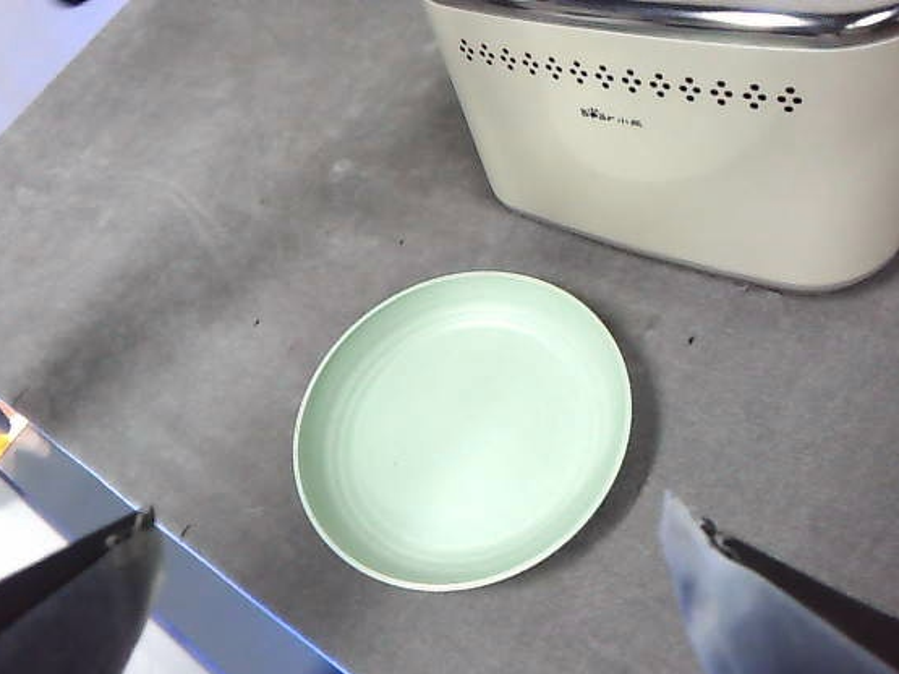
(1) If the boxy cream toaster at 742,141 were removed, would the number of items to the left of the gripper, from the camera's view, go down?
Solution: no
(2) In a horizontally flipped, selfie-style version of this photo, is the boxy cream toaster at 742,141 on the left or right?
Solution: left
